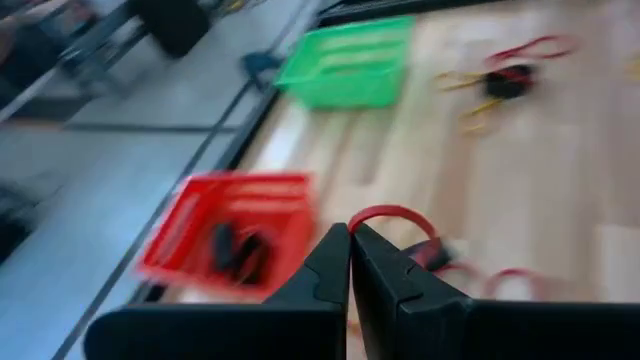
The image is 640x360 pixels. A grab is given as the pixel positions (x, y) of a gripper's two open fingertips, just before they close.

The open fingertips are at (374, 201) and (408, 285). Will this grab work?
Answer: Yes

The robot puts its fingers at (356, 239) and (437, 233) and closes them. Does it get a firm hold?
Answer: Yes

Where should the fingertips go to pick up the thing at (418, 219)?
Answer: [[355, 251], [439, 218]]

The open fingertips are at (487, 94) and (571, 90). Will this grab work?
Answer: No

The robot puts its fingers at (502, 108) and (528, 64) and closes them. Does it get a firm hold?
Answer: Yes

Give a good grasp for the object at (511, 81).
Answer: [[463, 88], [555, 82]]

